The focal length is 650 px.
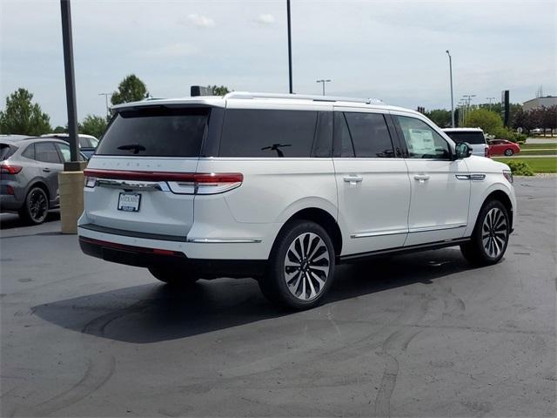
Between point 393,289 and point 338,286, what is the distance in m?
0.61

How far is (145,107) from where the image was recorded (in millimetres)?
5879

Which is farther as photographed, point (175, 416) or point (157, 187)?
point (157, 187)

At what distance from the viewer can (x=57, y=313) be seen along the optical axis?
241 inches

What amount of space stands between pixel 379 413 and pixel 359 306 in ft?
7.98

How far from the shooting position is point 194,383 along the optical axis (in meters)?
4.36

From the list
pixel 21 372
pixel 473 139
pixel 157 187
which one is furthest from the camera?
pixel 473 139

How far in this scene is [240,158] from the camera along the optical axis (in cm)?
552

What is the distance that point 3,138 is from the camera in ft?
42.6

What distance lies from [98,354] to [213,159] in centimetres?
176

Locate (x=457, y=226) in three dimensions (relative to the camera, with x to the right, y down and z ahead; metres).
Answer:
(2.08, 0.21, 7.62)

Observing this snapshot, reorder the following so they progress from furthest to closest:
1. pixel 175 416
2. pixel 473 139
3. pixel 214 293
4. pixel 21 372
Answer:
pixel 473 139 → pixel 214 293 → pixel 21 372 → pixel 175 416

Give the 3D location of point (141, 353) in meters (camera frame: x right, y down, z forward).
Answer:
(-1.04, 1.10, 4.96)

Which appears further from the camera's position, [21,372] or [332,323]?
[332,323]

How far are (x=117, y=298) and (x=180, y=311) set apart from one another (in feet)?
2.88

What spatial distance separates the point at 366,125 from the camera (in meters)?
6.77

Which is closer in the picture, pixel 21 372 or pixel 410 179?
pixel 21 372

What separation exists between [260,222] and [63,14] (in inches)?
280

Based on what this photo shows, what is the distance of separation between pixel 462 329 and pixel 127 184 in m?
3.14

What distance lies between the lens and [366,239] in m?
6.60

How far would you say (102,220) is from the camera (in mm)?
5996

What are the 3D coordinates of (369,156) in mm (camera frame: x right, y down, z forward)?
(928, -537, 6676)

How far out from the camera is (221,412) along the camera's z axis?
392 centimetres
